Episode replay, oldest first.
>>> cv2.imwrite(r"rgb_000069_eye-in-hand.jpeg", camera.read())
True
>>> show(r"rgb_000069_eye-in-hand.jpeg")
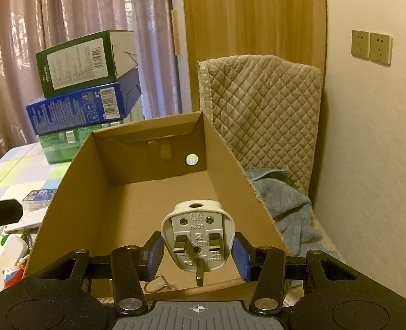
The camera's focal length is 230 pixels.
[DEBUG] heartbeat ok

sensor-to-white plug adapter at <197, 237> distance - 13.0 cm
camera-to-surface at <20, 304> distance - 4.0 cm
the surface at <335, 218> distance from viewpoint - 77.9 cm
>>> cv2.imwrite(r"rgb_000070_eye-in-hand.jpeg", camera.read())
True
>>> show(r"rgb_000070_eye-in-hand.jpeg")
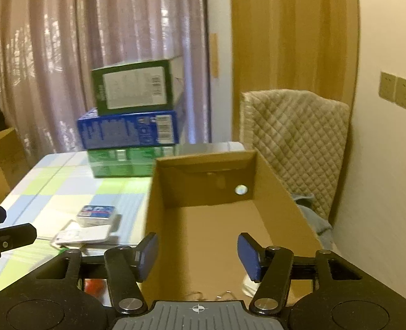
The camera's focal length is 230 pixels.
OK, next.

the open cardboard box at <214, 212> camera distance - 49.6 cm
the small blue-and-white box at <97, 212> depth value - 45.1 cm
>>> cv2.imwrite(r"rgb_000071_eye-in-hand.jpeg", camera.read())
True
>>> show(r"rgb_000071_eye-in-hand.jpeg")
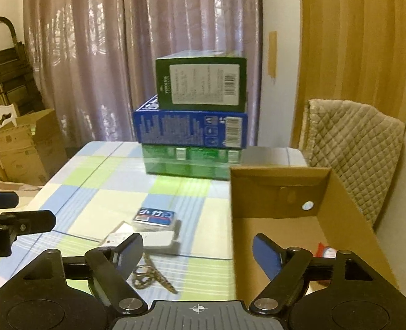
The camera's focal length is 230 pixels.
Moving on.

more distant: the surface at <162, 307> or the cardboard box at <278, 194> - the cardboard box at <278, 194>
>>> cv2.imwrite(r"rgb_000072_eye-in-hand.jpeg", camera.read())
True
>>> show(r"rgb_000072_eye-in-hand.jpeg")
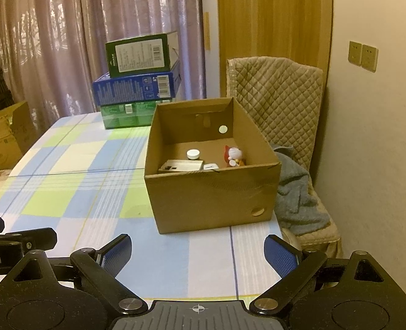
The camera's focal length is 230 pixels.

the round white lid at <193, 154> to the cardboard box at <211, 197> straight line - 21.1 cm
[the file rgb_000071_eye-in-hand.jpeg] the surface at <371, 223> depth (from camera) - 73.8 cm
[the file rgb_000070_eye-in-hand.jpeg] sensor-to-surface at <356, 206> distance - 77.9 cm
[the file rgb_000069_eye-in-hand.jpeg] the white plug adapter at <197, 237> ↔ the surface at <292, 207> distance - 60.3 cm
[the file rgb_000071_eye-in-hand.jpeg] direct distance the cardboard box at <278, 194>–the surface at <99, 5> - 165.2 cm
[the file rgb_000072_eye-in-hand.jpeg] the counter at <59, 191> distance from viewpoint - 51.6 cm
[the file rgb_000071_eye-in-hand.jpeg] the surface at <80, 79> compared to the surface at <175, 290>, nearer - the surface at <175, 290>
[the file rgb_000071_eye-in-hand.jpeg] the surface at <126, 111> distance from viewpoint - 163.0 cm
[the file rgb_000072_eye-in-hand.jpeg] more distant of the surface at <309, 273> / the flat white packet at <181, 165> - the flat white packet at <181, 165>
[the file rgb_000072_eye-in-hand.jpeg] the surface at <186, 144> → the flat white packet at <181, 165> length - 15.1 cm
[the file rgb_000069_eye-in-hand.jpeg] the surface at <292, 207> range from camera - 65.9 cm
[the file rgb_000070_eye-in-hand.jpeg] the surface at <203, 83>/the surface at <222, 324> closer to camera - the surface at <222, 324>
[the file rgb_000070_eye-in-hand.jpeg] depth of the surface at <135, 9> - 121.6 cm
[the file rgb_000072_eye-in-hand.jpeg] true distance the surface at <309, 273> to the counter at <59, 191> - 60.6 cm
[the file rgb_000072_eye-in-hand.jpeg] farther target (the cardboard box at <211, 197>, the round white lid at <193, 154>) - the round white lid
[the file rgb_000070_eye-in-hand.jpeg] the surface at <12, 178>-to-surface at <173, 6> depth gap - 18.6 cm
